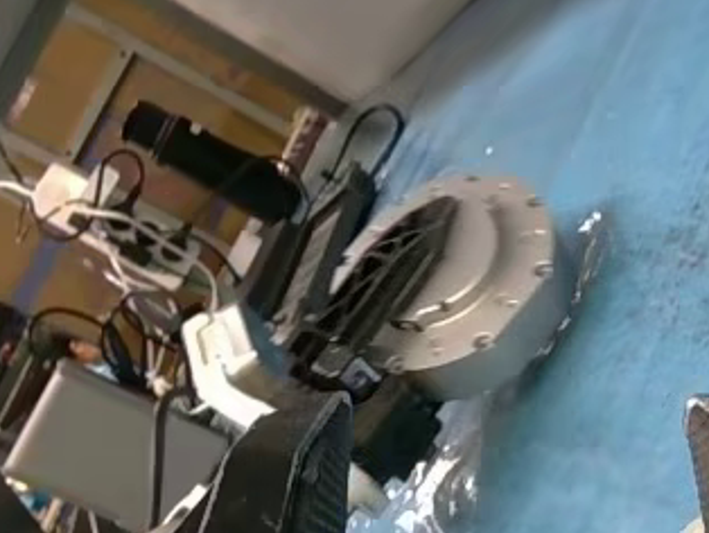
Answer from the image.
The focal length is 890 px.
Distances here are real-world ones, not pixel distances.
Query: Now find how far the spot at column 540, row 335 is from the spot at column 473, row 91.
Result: 38.4 centimetres
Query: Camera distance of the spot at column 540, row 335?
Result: 32.7 centimetres
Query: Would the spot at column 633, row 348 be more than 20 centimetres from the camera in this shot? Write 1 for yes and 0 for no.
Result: 1
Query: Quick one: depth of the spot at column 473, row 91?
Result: 67.7 centimetres
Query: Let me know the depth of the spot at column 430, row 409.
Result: 33.3 centimetres
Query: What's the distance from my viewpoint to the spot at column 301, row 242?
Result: 82.7 centimetres
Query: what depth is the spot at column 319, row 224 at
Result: 84.0 centimetres
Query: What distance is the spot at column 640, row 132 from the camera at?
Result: 36.4 centimetres
